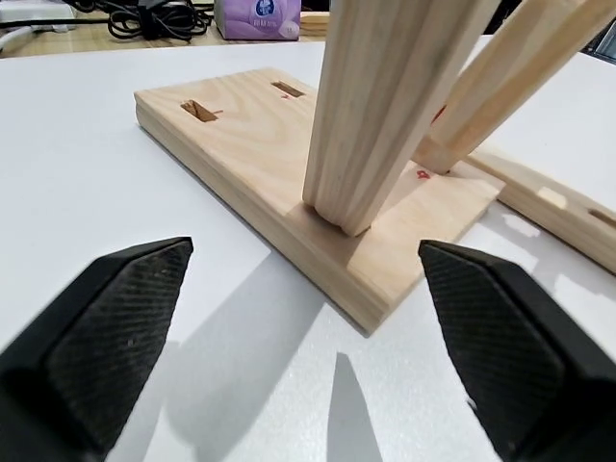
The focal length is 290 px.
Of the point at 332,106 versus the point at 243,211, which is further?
the point at 243,211

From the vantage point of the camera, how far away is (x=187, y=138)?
7.46 inches

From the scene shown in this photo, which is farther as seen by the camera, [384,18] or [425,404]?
[425,404]

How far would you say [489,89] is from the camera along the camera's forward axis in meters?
0.159

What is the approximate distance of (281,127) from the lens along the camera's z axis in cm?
21.3

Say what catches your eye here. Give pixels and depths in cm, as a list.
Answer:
- upright leg (385, 106): 9.2 cm

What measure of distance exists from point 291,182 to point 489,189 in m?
0.138

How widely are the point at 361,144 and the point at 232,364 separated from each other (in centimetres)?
10.5

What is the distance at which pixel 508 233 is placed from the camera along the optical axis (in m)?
0.210

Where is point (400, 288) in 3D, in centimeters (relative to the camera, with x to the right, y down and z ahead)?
(4.2, 2.2, 13.0)

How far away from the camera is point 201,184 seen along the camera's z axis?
20.5 cm

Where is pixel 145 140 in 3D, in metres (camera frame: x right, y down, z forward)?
(-0.129, -0.079, 0.234)

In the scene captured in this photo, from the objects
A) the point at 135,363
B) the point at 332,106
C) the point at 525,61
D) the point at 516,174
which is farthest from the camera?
the point at 516,174

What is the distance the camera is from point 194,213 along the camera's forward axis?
0.602ft

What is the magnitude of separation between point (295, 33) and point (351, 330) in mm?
495

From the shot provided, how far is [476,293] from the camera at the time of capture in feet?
0.225

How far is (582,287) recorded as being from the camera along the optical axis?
7.22 inches

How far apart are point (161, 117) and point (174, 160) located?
3.0 cm
